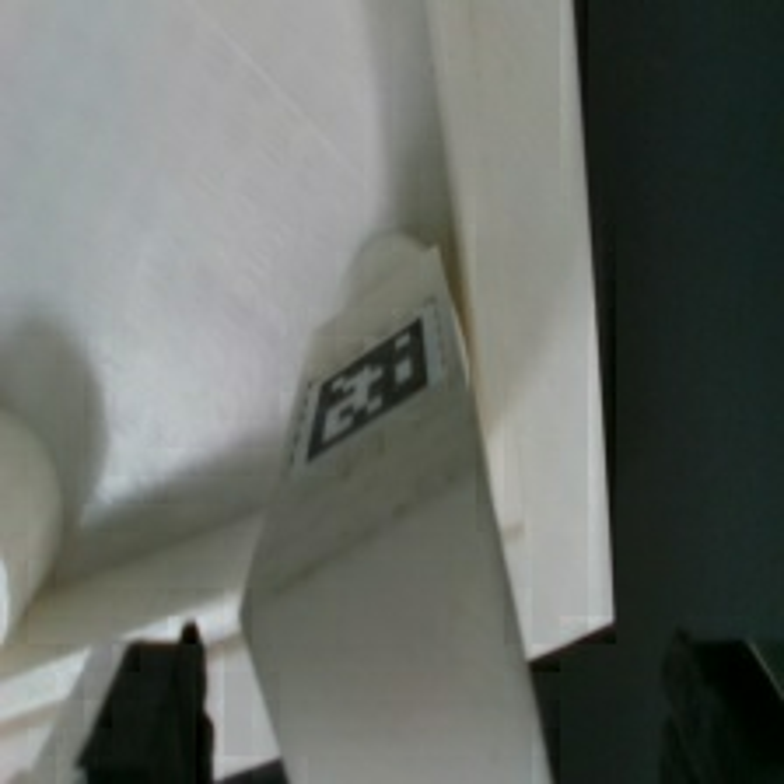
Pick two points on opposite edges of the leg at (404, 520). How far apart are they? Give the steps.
True size ≈ 3.0 cm
Endpoints: (257, 550), (487, 504)
Apparent size = √((487 − 257)² + (550 − 504)²) = 235 px
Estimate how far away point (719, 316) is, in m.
0.153
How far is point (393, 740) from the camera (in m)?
0.068
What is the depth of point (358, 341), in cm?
11.1
